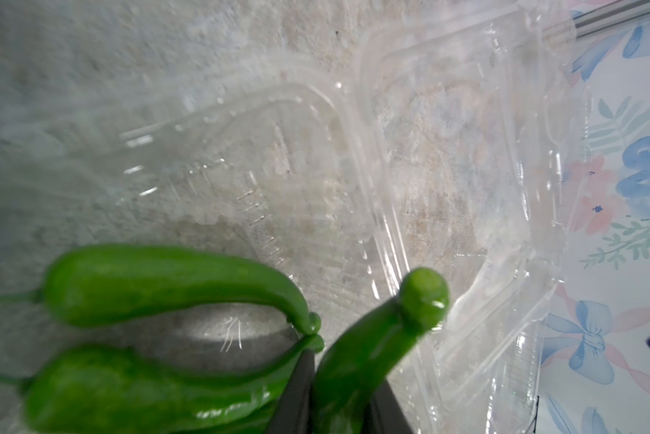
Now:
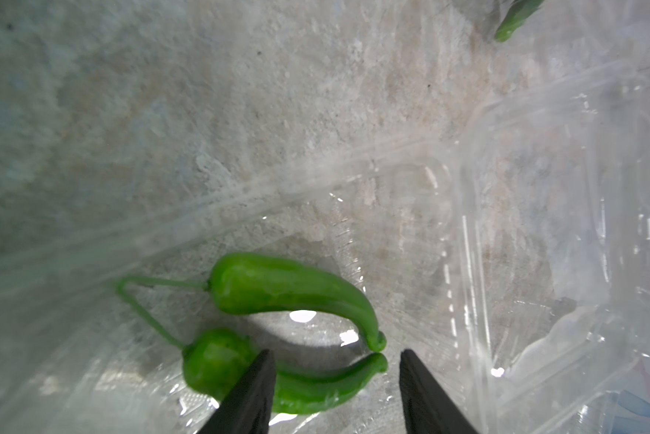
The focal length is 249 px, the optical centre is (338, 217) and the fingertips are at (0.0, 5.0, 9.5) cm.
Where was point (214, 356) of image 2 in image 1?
[69, 381]
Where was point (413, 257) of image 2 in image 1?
[345, 226]
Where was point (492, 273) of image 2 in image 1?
[430, 231]
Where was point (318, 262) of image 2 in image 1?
[226, 248]
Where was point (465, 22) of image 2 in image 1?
out of view
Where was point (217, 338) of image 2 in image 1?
[74, 357]
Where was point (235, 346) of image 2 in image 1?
[105, 361]
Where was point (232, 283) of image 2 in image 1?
[75, 287]
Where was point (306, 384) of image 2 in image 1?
[224, 387]
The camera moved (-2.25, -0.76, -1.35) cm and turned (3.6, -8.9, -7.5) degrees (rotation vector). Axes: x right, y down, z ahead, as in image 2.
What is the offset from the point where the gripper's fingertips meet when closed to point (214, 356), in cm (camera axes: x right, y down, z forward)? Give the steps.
Same point in image 1: (69, 381)
Lens distortion: small
Corrected for the turn = (69, 381) rotated by (-3.6, 8.9, 7.5) degrees = (117, 348)
Parallax in x = 117 − 214 = -97 px
Pixels from centre = 117 − 338 = -221 px
Depth = (focal length × move right − pixels from centre × move ahead) / parallax = (249 × (-2.25) − (-221) × (-1.35)) / (-97) = (-560.25 − 298.35) / (-97) = -858.6 / (-97) = 8.9 cm
Right of the camera ≈ -4.4 cm
Down from the camera ≈ 4.6 cm
Offset = (right, down, depth) − fingertips = (-4.4, 4.6, 8.9) − (0.0, 5.0, 9.5) = (-4.4, -0.4, -0.6) cm
Between the fingers? maybe
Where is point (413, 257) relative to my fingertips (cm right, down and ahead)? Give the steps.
Same point in image 1: (345, 226)
Lens distortion: small
Corrected for the turn = (345, 226) rotated by (-3.6, 8.9, 7.5) degrees = (382, 245)
Parallax in x = 382 − 413 = -31 px
Pixels from centre = 382 − 338 = 44 px
Depth = (focal length × move right − pixels from centre × move ahead) / parallax = (249 × (-2.25) − 44 × (-1.35)) / (-31) = (-560.25 − (-59.4)) / (-31) = -500.85 / (-31) = 16.2 cm
Right of the camera = (x − centre x) × depth / focal length = (413 − 338) × 16.2 / 249 = 4.9 cm
Down from the camera = (y − centre y) × depth / focal length = (257 − 217) × 16.2 / 249 = 2.6 cm
Offset = (right, down, depth) − fingertips = (4.9, 2.6, 16.2) − (0.0, 5.0, 9.5) = (4.9, -2.4, 6.7) cm
Between the fingers? no
